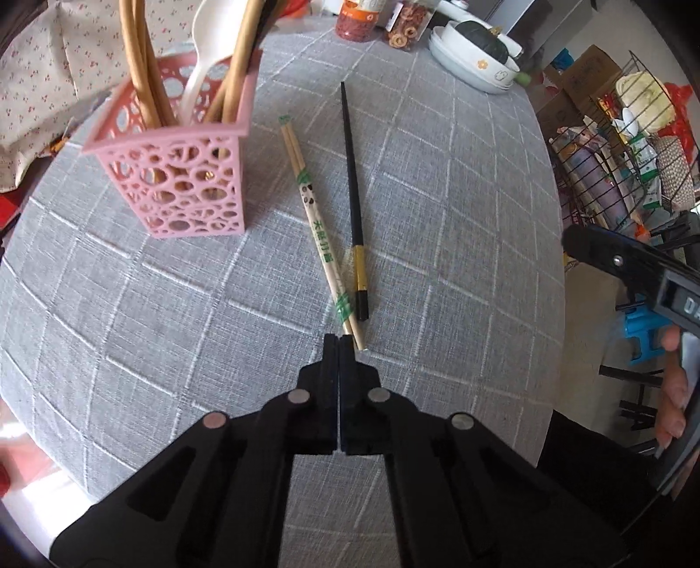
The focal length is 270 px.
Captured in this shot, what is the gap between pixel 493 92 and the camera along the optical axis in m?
0.324

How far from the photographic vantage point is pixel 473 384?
0.616ft

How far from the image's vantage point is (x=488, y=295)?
21.4 cm

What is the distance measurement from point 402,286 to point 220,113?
0.542 feet

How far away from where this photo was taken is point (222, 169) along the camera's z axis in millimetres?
106

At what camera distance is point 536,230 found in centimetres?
26.3

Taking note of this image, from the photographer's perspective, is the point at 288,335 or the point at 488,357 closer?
the point at 288,335

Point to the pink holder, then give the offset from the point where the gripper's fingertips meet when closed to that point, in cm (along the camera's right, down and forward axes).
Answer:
(179, 179), offset (-7.4, -8.0, -2.6)

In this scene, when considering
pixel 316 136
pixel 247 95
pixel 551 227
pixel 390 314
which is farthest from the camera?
pixel 551 227

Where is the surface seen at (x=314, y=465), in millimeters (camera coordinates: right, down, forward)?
(-16, 126, 145)

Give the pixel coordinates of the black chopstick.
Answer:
(353, 188)

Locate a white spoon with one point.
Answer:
(205,48)

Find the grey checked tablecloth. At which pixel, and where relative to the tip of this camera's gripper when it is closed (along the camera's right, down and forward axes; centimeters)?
(131, 305), offset (-13.9, -1.4, 1.1)

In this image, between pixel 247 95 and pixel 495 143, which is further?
pixel 495 143

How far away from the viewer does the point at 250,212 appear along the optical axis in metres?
0.180

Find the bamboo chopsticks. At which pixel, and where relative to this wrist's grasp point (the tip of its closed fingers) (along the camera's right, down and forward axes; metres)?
[318,233], offset (-0.013, -0.063, 0.053)

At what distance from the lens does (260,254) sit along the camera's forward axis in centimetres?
17.5

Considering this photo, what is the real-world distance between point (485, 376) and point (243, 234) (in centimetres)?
22.1

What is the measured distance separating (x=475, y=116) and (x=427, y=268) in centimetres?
26.8

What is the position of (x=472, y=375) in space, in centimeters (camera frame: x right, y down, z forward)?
(11.0, 8.2, 19.0)

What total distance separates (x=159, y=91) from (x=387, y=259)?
18.9 cm

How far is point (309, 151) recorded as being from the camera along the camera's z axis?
0.206 m
